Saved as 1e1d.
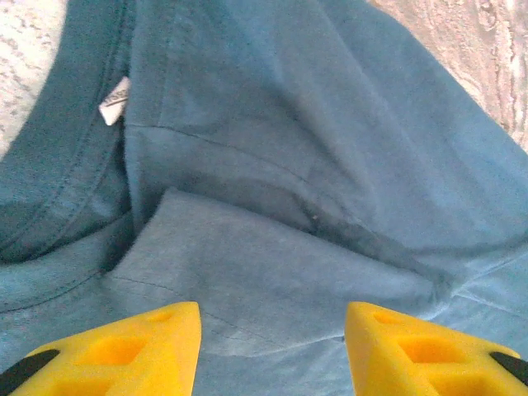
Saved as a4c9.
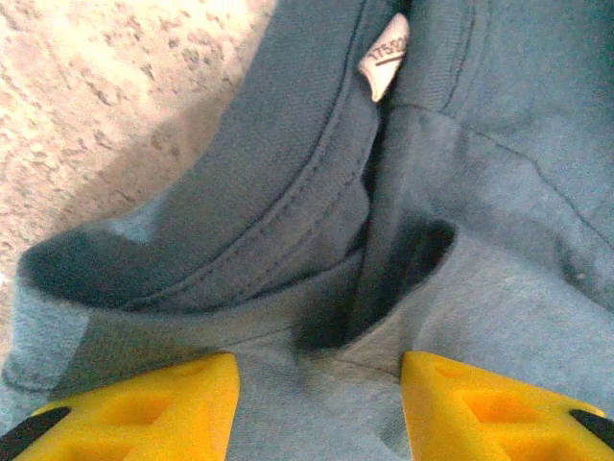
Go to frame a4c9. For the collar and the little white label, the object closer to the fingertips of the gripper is the collar.
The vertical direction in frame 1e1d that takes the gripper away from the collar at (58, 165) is down.
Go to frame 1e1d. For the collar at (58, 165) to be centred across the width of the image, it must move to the right.
